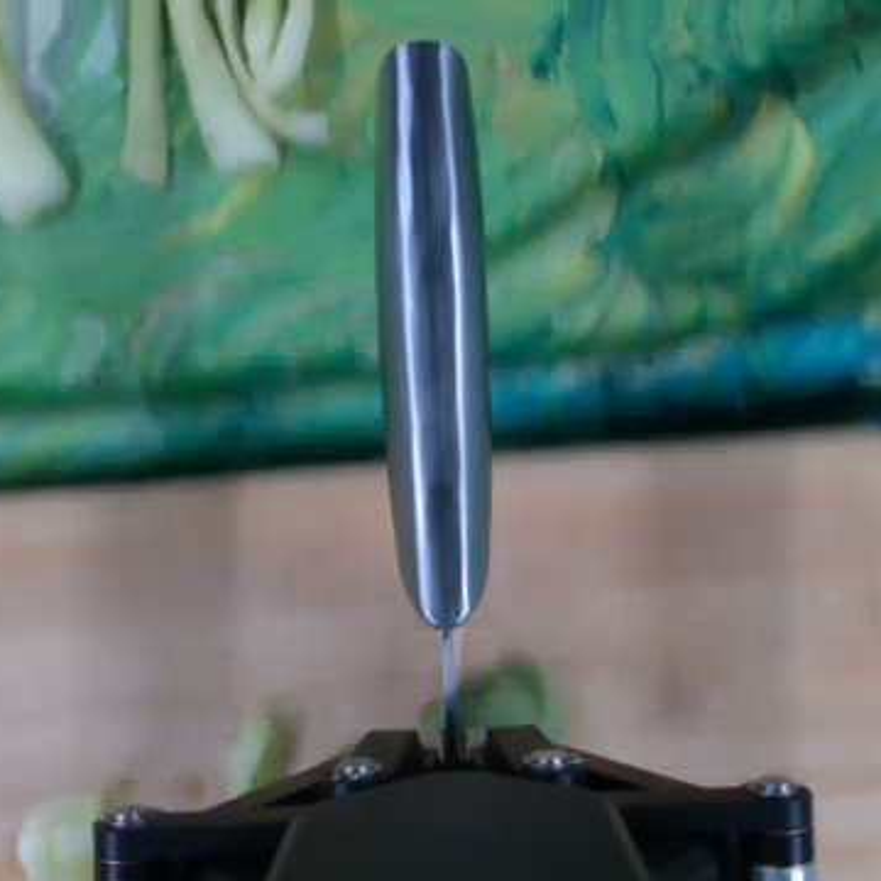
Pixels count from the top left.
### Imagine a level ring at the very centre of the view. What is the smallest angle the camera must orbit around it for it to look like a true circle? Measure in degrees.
2

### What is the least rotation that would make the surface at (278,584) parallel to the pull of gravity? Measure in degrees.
88

